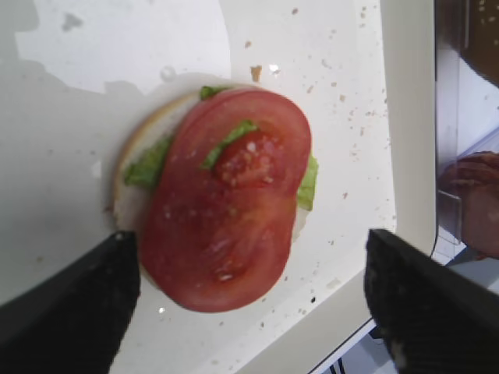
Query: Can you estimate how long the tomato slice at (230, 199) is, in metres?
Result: ~0.090 m
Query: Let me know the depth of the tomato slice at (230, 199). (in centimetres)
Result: ~14.3 cm
